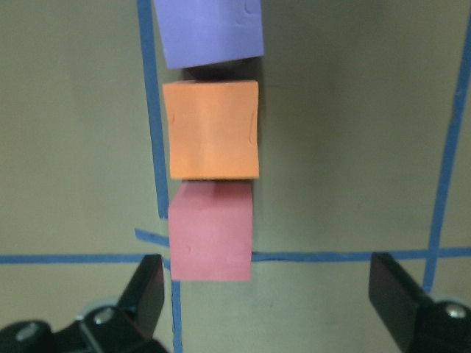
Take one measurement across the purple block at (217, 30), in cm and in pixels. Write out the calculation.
Physical size ≈ 5.7 cm
Opposite edges: (160, 34), (261, 28)
Apparent size = √((261 - 160)² + (34 - 28)²) = 101 px
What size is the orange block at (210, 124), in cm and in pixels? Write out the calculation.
Physical size ≈ 6.1 cm
Opposite edges: (210, 82), (211, 178)
Apparent size = √((211 - 210)² + (178 - 82)²) = 96 px
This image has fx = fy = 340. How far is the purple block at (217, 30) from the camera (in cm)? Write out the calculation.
Distance from the camera = focal length × physical size / apparent size = 340 × 5.7 / 101 = 19.2 cm
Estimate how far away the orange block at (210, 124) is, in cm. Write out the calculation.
Distance from the camera = focal length × physical size / apparent size = 340 × 6.1 / 96 = 21.6 cm
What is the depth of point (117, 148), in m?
0.28
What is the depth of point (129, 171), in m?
0.29
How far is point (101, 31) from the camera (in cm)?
25.2
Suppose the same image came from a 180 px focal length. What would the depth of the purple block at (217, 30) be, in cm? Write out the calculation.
Distance from the camera = focal length × physical size / apparent size = 180 × 5.7 / 101 = 10.2 cm
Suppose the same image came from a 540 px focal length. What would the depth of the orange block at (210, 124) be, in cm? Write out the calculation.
Distance from the camera = focal length × physical size / apparent size = 540 × 6.1 / 96 = 34.3 cm
